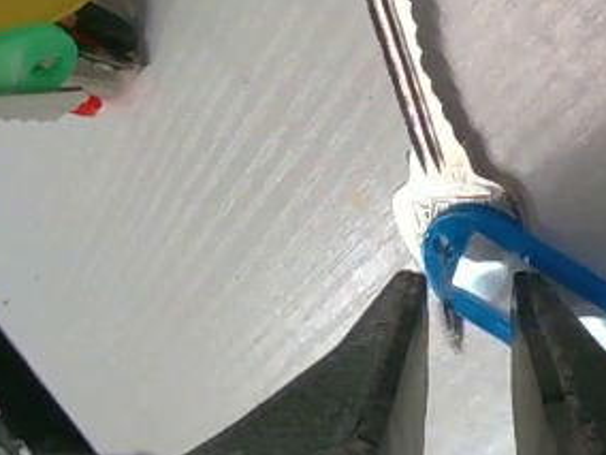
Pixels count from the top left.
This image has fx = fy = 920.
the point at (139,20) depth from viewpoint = 19.2cm
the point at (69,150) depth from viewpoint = 23.2cm
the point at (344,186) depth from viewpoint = 17.3cm
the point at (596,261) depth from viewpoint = 14.0cm
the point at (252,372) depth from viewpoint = 22.2cm
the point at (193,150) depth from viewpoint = 19.9cm
